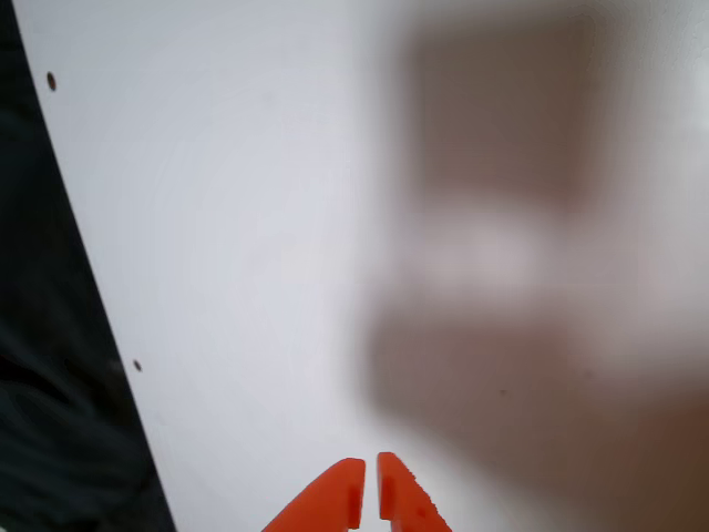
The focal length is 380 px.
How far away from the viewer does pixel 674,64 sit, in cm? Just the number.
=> 8.5
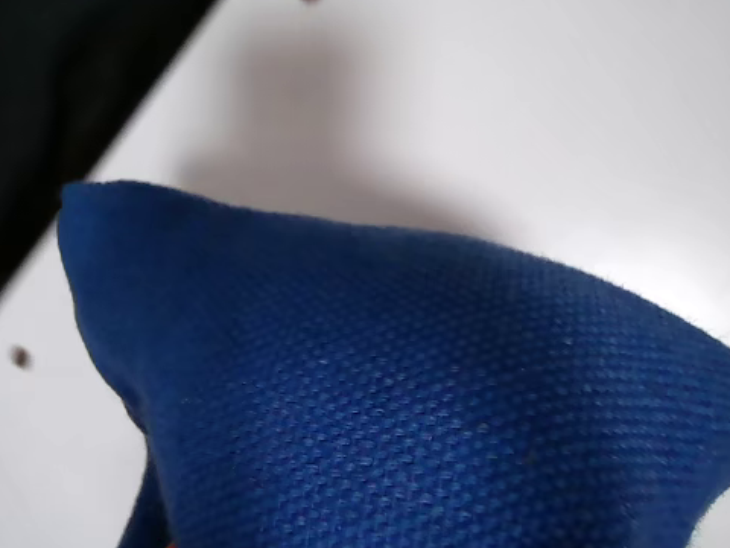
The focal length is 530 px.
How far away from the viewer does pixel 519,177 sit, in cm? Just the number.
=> 17.8
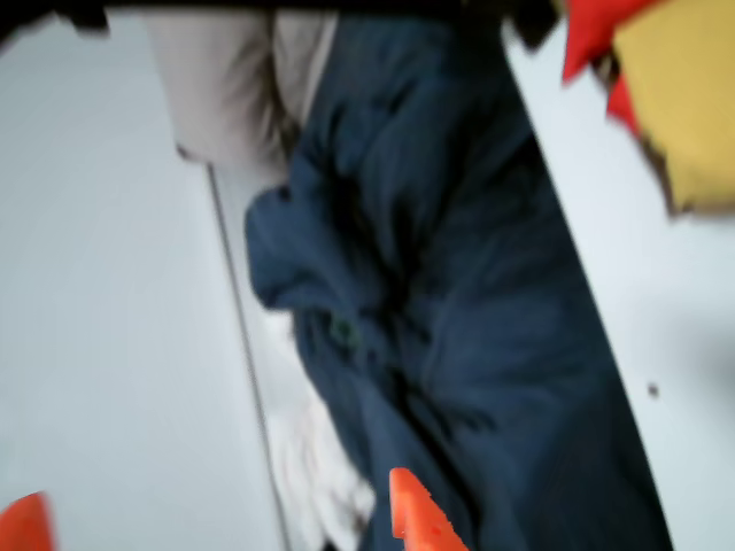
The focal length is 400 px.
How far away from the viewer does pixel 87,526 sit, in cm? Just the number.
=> 114.1
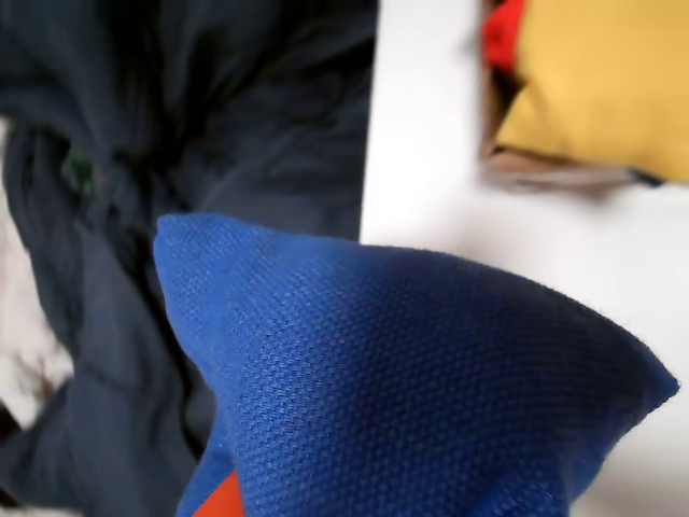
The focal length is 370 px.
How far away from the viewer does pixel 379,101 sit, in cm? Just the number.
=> 29.7
